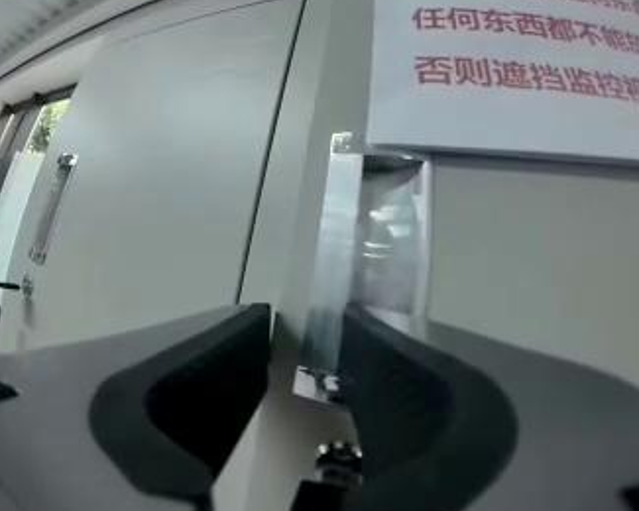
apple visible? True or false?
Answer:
False.
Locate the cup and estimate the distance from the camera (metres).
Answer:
No cup in view.
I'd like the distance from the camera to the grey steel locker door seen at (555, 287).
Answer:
~0.121 metres.
